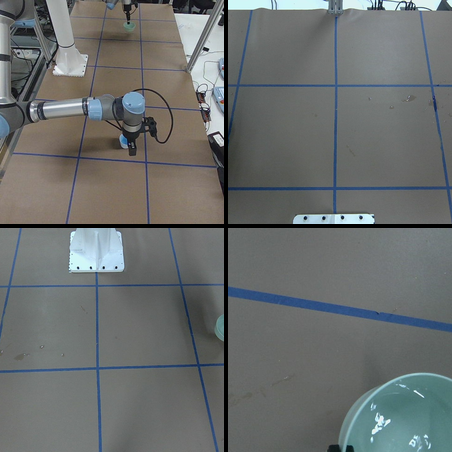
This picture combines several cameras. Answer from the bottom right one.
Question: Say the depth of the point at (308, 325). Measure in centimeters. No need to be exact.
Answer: 23 cm

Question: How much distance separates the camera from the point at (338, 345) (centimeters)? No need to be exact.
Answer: 23 cm

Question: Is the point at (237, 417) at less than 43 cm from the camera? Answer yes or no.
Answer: yes

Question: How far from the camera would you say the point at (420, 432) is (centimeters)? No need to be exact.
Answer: 21 cm

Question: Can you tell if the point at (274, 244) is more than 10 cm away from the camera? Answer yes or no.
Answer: yes

